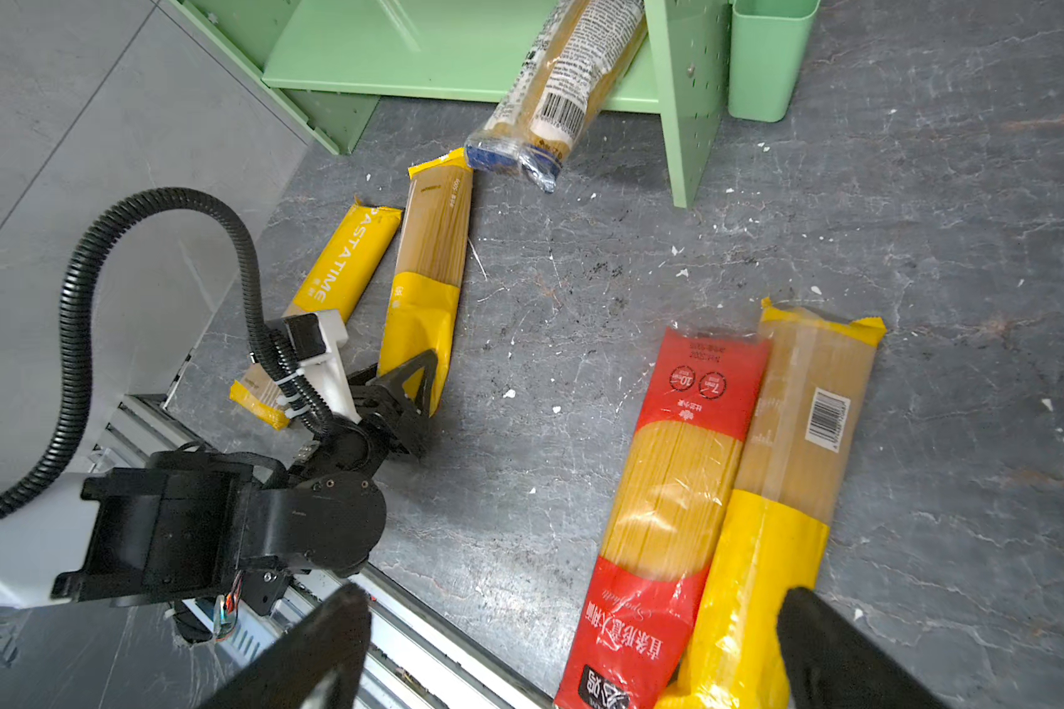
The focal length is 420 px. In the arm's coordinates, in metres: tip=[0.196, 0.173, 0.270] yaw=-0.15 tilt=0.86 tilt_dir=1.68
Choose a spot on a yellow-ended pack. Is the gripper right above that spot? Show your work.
Yellow-ended pack: at (729, 694)
Going straight down, the gripper lands at: (673, 555)
Gap right in the picture ~ 0.030 m
Gap up in the picture ~ -0.072 m
Picture right, in the arm's axes = (cos(yaw), sin(yaw)) = (cos(-0.15), sin(-0.15)) = (0.989, -0.149)
Picture up, in the arm's axes = (-sin(yaw), cos(yaw)) = (0.149, 0.989)
Move = gap right * picture right + gap up * picture up = 0.030 * (0.989, -0.149) + (-0.072) * (0.149, 0.989) = (0.019, -0.076) m
Target = tip + move = (0.196, 0.173) + (0.019, -0.076) = (0.215, 0.097) m
Length of the move = sqrt(0.019**2 + (-0.076)**2) = 0.078 m
Lined up (within 0.02 m)? 0.078 >= 0.02, so no
